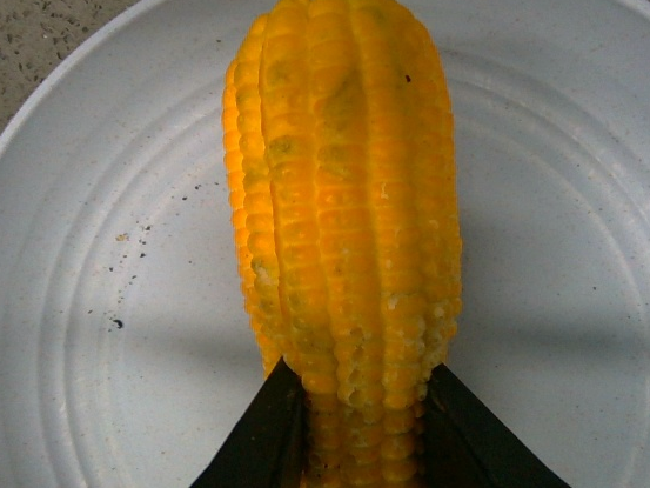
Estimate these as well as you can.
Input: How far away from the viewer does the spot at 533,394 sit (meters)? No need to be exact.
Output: The camera is 0.13m from the spot at 533,394.
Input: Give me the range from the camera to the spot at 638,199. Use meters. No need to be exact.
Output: The depth is 0.13m.
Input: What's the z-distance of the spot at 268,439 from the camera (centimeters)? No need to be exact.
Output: Around 7cm.
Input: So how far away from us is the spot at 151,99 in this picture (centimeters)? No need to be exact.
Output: Around 12cm.
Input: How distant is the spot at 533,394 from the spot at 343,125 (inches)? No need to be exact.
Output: I get 4in.
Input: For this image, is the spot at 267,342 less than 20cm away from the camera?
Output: yes
